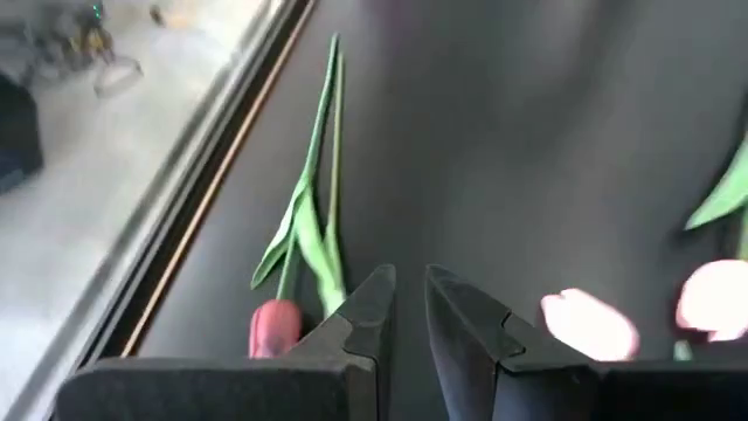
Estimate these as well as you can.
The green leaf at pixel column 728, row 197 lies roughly 26.1 cm from the fingertips.
